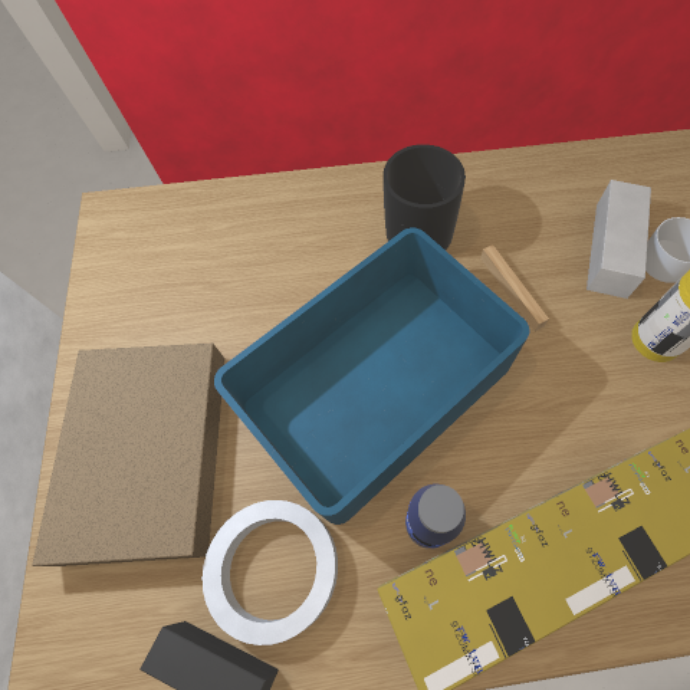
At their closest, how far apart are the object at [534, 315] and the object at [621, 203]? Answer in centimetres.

6.5

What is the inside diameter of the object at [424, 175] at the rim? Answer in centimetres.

7.1

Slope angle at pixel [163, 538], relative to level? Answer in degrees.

0

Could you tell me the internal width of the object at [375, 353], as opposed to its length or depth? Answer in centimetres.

14.1

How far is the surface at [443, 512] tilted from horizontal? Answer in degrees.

0

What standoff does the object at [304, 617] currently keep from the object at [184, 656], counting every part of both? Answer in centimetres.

1.0

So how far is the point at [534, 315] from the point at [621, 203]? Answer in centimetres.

15.8

